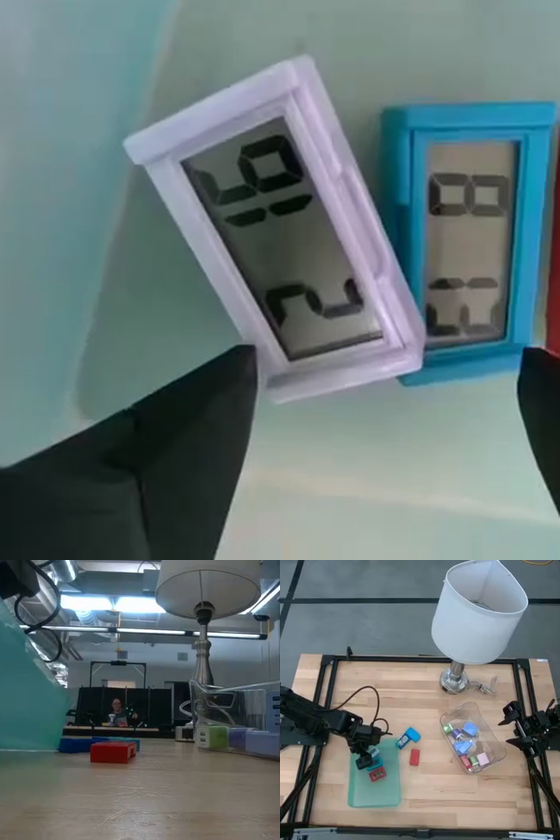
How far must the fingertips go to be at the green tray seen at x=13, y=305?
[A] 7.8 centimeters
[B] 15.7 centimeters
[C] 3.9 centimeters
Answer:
[A] 7.8 centimeters
